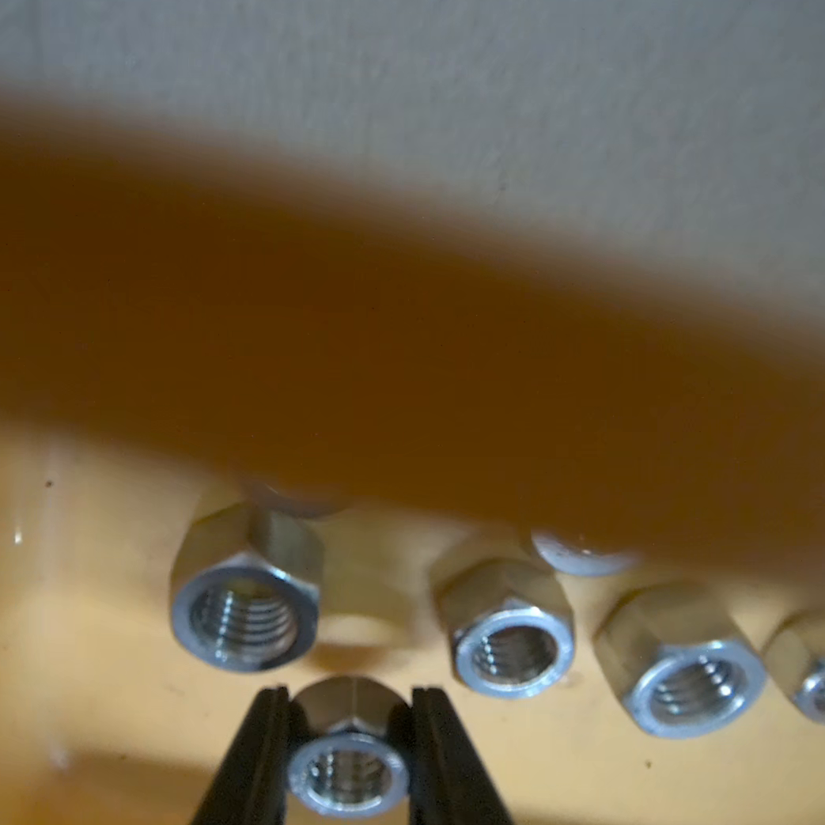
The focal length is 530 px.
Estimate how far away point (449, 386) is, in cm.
7.9
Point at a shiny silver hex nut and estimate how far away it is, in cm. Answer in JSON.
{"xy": [508, 614], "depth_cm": 8.7}
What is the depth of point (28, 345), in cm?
7.5
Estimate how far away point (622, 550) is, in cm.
9.4
